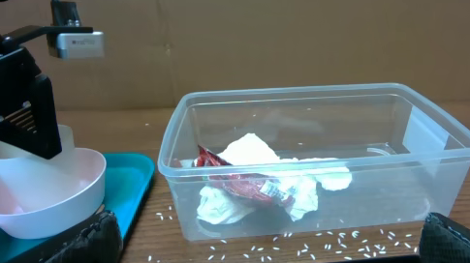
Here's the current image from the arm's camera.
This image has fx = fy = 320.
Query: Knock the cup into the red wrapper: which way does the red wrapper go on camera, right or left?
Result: Right
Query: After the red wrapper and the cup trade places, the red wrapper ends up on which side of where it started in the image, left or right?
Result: Left
